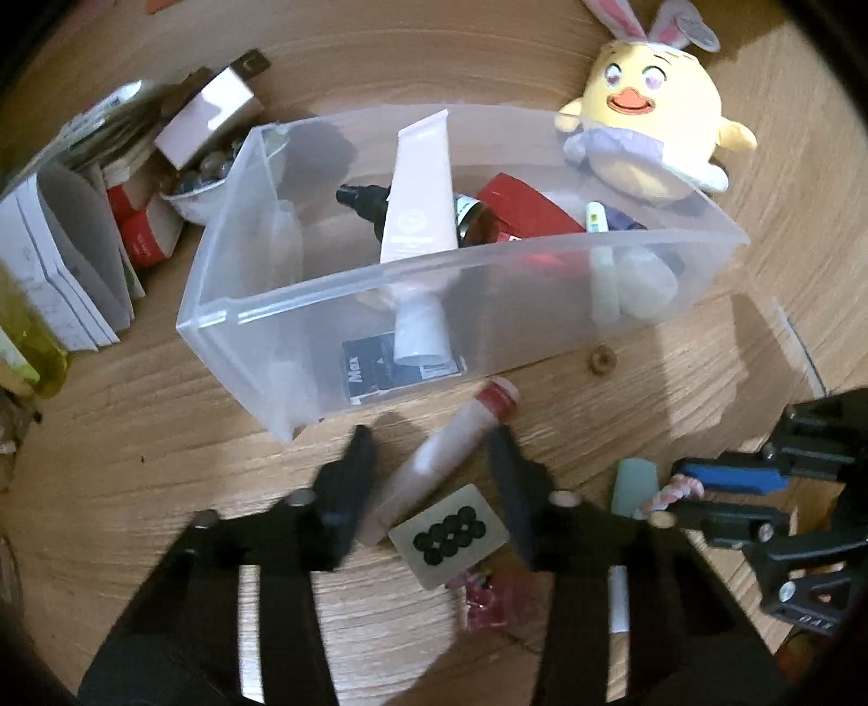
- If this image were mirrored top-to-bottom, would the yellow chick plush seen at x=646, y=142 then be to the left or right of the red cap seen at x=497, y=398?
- Right
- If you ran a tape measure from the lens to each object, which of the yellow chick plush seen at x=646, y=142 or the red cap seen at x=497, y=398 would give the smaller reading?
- The red cap
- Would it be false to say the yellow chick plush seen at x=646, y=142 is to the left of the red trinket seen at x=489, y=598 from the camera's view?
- Yes
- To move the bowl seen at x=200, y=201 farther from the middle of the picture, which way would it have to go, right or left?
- Left
